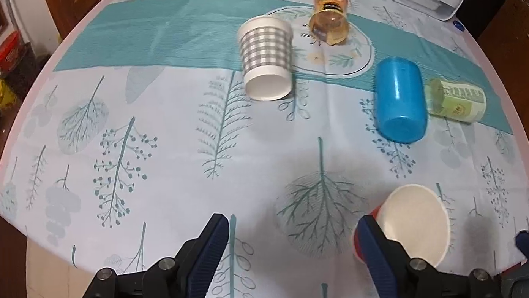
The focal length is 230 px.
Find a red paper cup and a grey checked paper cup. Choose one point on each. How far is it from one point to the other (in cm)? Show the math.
Red paper cup: at (414, 221), depth ≈ 17.6 cm
Grey checked paper cup: at (266, 61), depth ≈ 24.5 cm
Offset in the image plane ≈ 20.9 cm
Depth offset = 24.5 − 17.6 = 6.9 cm
Distance = √(offset in the image plane² + depth offset²) = √(20.9² + 6.9²) = 22.0 cm
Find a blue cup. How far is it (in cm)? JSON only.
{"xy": [401, 103], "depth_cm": 26.2}
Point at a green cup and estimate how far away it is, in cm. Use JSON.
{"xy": [458, 99], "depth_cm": 29.9}
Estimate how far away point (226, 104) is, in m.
0.280
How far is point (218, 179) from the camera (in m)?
0.237
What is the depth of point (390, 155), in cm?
28.8
